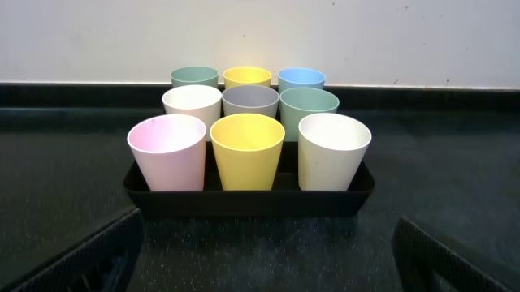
Tell me how far it is between the yellow cup @ (248, 134) and the pink cup @ (166, 138). I need it in centimeters.
=> 8.7 centimetres.
I'd like to know the distance between the white cup @ (335, 139) and the tray @ (289, 202). I need it in centimeters.
=> 9.0 centimetres.
Could you tell me the width of the white cup @ (335, 139)? I need it in centimeters.
=> 6.3 centimetres.
